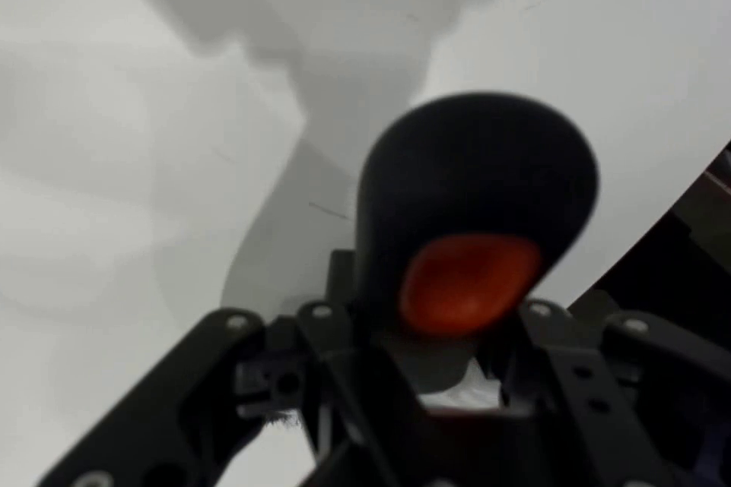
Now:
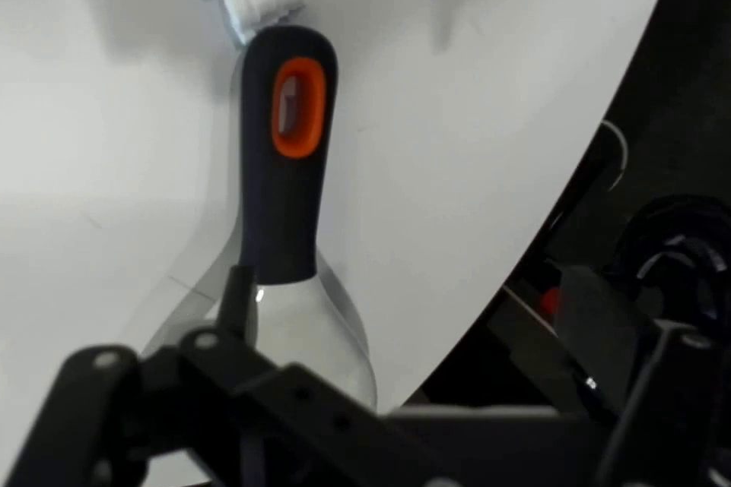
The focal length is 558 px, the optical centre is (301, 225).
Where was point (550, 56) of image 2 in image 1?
out of view
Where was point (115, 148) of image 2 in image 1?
[231, 78]
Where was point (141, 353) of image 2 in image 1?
[283, 281]
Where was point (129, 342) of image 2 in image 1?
[270, 272]
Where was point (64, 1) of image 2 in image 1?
out of view
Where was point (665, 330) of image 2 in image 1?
on the gripper
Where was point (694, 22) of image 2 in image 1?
out of view
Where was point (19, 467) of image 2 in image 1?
on the gripper
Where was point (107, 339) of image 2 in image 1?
[248, 272]
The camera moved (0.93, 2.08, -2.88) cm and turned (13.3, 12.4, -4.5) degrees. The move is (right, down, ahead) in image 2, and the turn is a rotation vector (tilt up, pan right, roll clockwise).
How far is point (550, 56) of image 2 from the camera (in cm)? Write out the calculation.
In image 1: out of view, so can't triangulate
Depth: about 26.6 cm
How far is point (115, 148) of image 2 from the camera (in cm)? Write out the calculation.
In image 1: (231, 78)
Lens distortion: small
Corrected for the turn = (231, 78) rotated by (-13.3, -12.4, 4.5) degrees = (114, 197)
Shift in y = 197 - 148 = 49 px
Pixels from centre = 197 - 225 = -28 px
Depth = (focal length * move down - pixels from centre * move ahead) / shift = (558 * 2.08 - (-28) * (-2.88)) / 49 = (1160.64 - 80.64) / 49 = 1080 / 49 = 22.0 cm
